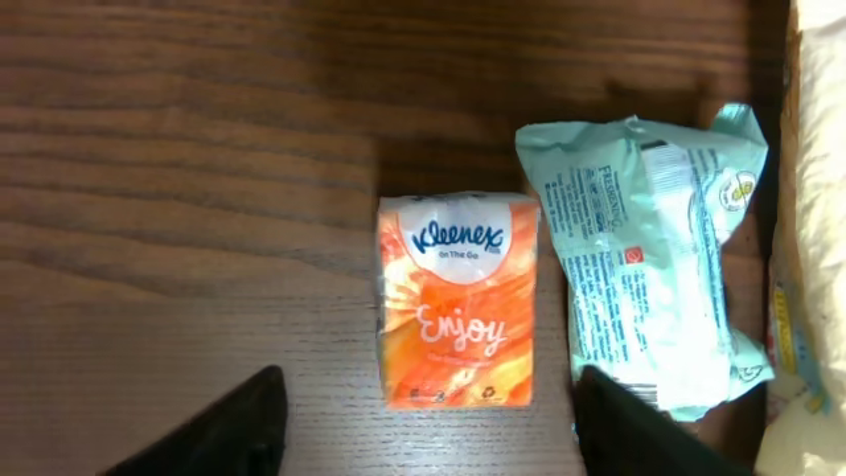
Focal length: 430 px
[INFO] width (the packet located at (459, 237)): 1.9in
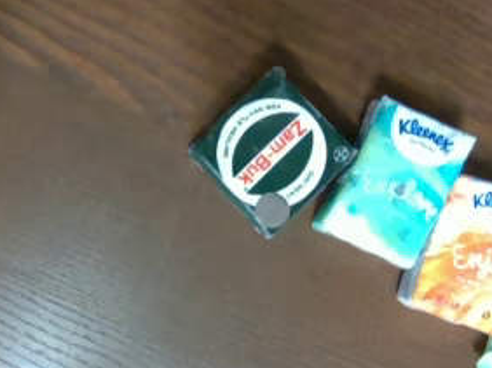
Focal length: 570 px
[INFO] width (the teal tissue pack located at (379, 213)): 1.9in
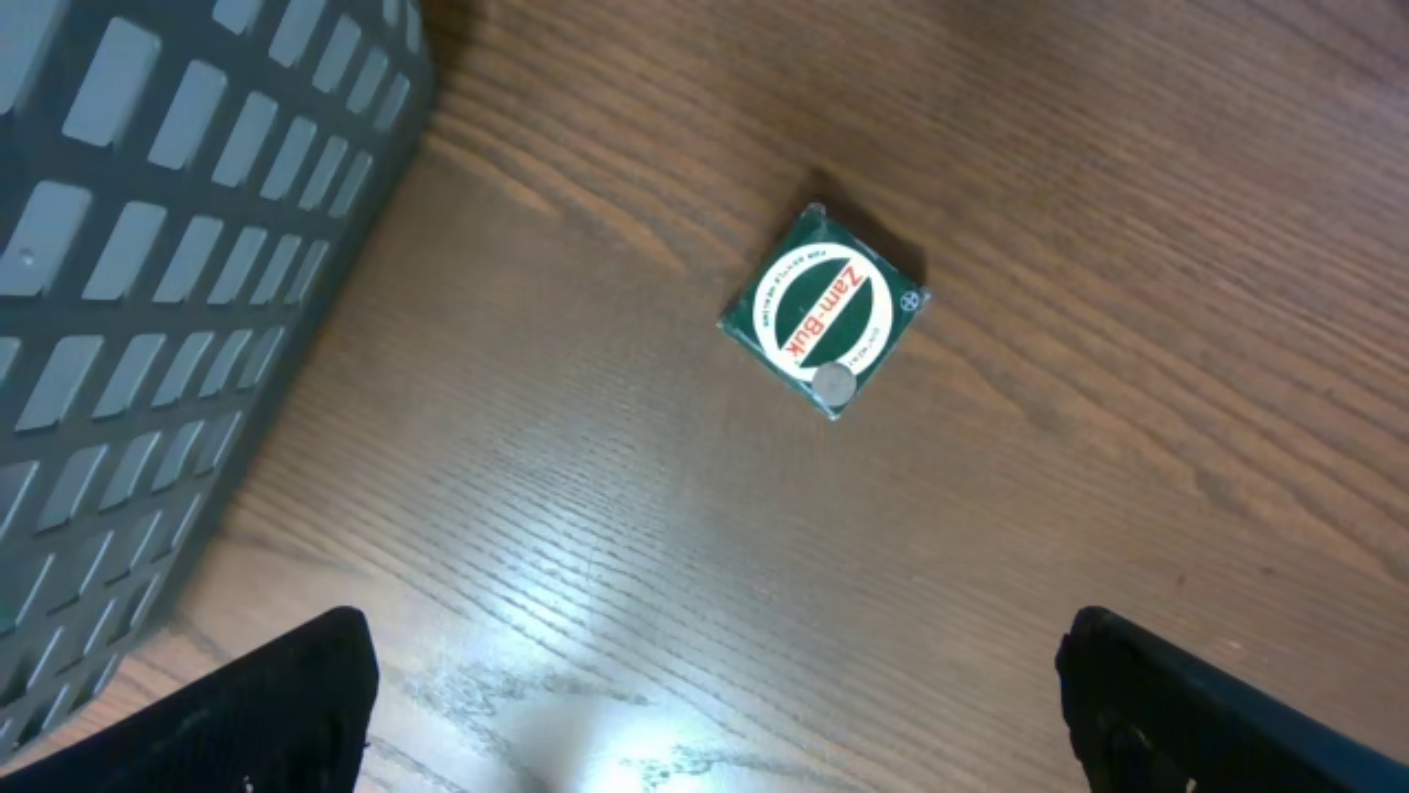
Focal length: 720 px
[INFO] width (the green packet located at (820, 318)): 2.4in
